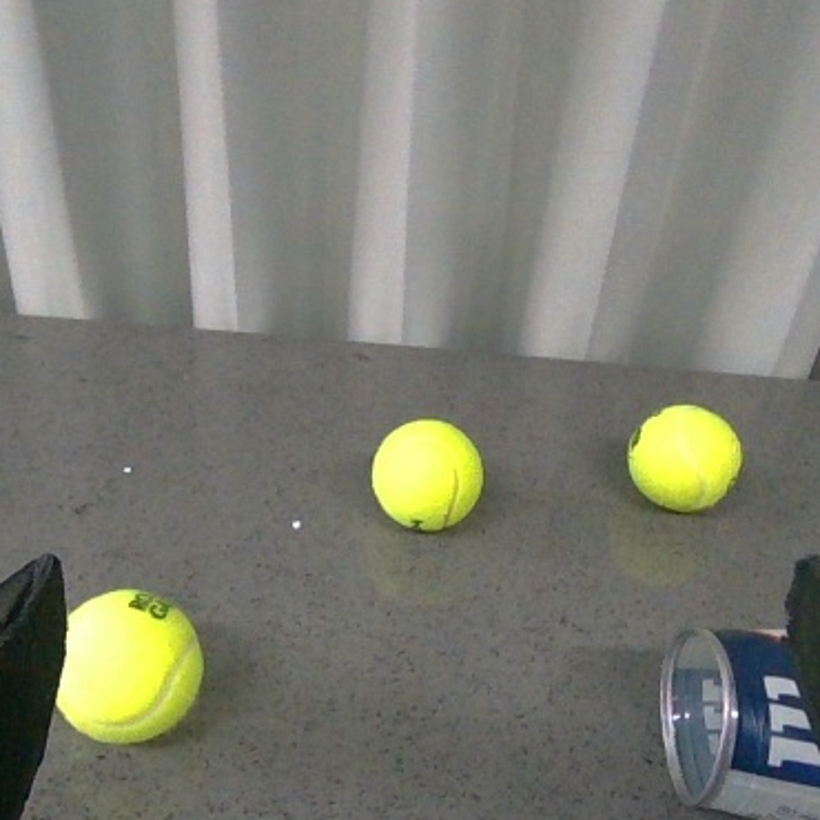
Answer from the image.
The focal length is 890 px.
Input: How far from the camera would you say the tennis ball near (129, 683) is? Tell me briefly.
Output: About 37.8 centimeters.
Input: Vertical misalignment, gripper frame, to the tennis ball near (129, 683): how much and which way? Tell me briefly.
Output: Target offset 22.1 centimeters down.
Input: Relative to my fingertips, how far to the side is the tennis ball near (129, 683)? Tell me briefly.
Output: 9.8 centimeters left or so.
